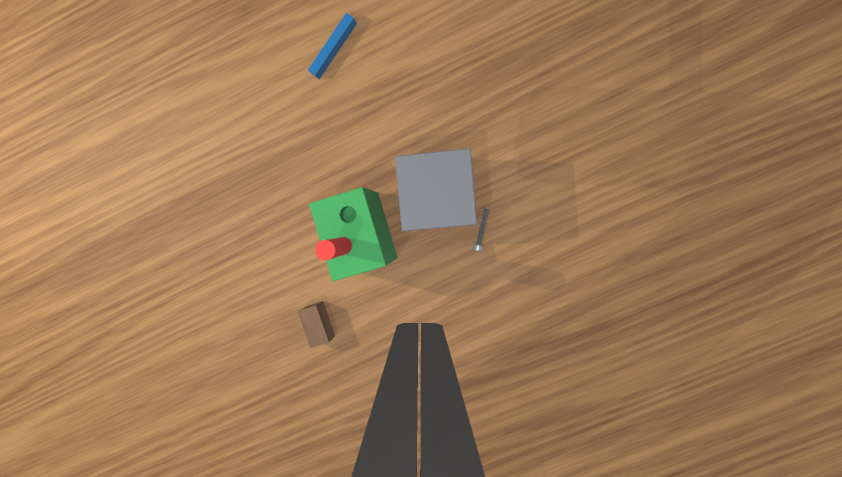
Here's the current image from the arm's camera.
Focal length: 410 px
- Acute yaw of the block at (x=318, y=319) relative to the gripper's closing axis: 71 degrees
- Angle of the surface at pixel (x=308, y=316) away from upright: 90 degrees
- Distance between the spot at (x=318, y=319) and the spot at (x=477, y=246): 15.7 centimetres
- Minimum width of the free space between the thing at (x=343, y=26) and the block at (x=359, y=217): 11.5 centimetres
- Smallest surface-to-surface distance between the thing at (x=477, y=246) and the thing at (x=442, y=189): 0.5 centimetres
